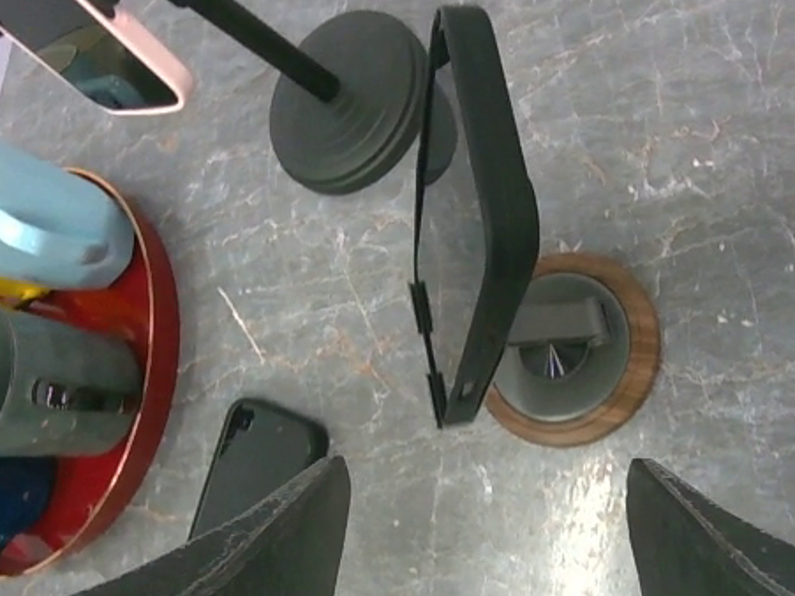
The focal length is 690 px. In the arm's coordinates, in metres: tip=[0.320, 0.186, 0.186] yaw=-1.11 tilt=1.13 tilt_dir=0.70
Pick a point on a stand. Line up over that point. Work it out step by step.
Stand: at (575, 374)
Spot straight below the gripper: (673, 500)
Gap right in the image ≈ -0.038 m
Gap up in the image ≈ 0.057 m
Image right, in the arm's axes = (cos(yaw), sin(yaw)) = (cos(-1.11), sin(-1.11)) = (0.445, -0.896)
Image up, in the arm's axes = (-sin(yaw), cos(yaw)) = (0.896, 0.445)
Move = gap right * image right + gap up * image up = -0.038 * (0.445, -0.896) + 0.057 * (0.896, 0.445) = (0.034, 0.059) m
Goal = tip + move = (0.320, 0.186) + (0.034, 0.059) = (0.354, 0.245) m
Length of the move = sqrt(0.034^2 + 0.059^2) = 0.068 m
Lined up before moving (within 0.02 m)? 0.068 >= 0.02, so no
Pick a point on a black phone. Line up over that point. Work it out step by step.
Black phone: at (270, 441)
Spot straight below the gripper: (673, 500)
Gap right in the image ≈ -0.224 m
Gap up in the image ≈ 0.039 m
Image right, in the arm's axes = (cos(yaw), sin(yaw)) = (cos(-1.11), sin(-1.11)) = (0.445, -0.896)
Image up, in the arm's axes = (-sin(yaw), cos(yaw)) = (0.896, 0.445)
Move = gap right * image right + gap up * image up = -0.224 * (0.445, -0.896) + 0.039 * (0.896, 0.445) = (-0.065, 0.218) m
Goal = tip + move = (0.320, 0.186) + (-0.065, 0.218) = (0.255, 0.404) m
Length of the move = sqrt((-0.065)^2 + 0.218^2) = 0.227 m
Lined up before moving (within 0.02 m)? 0.227 >= 0.02, so no
